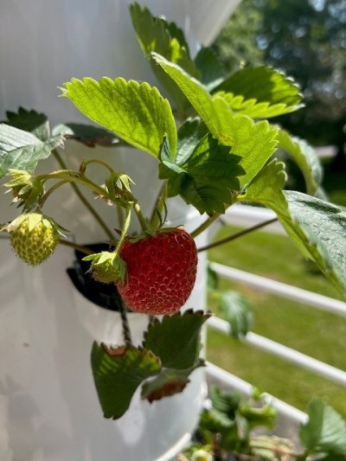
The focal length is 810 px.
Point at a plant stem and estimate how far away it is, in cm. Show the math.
Location: (84, 198)
Edges: (53, 150), (111, 239)
Apparent size = sqrt((111 - 53)^2 + (239 - 150)^2) = 106 px
Physical size: about 4.9 cm
Distance = focal length * physical size / apparent size = 810 * 4.9 / 106 = 37.4 cm
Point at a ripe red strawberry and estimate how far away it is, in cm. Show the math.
Location: (159, 272)
Edges: (137, 311), (182, 229)
Apparent size = sqrt((182 - 137)^2 + (311 - 229)^2) = 94 px
Physical size: about 3.7 cm
Distance = focal length * physical size / apparent size = 810 * 3.7 / 94 = 31.9 cm
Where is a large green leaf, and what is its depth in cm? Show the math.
Location: (226, 123)
Edges: (153, 54), (265, 161)
Apparent size = sqrt((265 - 153)^2 + (161 - 54)^2) = 155 px
Physical size: about 5.8 cm
Distance = focal length * physical size / apparent size = 810 * 5.8 / 155 = 30.3 cm
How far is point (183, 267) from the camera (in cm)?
32.3
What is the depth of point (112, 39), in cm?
37.3
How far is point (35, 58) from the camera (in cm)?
36.1
